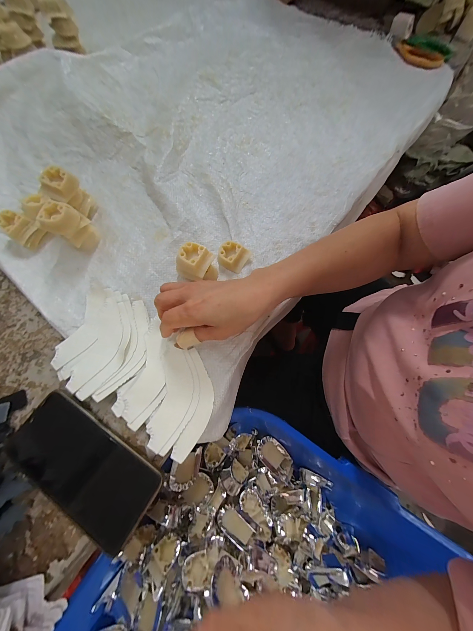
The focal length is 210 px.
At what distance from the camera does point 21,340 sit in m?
0.274

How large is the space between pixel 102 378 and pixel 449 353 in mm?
355

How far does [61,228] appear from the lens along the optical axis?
26.9 cm

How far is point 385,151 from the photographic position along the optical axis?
390 mm

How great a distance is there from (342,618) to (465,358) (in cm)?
23.8

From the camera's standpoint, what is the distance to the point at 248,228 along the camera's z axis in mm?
329

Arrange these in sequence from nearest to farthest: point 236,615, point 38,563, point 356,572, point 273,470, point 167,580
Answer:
point 236,615 → point 38,563 → point 167,580 → point 273,470 → point 356,572

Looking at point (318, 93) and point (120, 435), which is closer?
point (120, 435)

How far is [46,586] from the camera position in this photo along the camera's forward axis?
0.653 ft

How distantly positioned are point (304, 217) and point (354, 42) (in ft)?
1.787

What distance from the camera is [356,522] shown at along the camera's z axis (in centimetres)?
41.0

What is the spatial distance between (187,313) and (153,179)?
0.880 ft

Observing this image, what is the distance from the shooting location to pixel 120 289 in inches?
11.52

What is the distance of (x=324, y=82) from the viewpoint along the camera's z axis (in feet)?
1.507

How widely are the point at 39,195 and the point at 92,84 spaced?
0.861ft

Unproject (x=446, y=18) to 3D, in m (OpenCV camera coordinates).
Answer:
(0.507, -0.717, 0.513)

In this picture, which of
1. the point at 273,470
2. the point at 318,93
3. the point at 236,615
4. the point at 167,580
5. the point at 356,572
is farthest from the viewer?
the point at 318,93

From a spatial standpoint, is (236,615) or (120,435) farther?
(120,435)

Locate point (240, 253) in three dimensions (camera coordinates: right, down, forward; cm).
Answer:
(0.6, -8.7, 29.6)

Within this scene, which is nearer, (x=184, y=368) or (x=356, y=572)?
(x=184, y=368)

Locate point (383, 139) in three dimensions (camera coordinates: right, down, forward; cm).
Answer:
(27.5, -33.0, 39.8)

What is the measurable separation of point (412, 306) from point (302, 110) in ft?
1.424

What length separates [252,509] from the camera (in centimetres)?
30.1
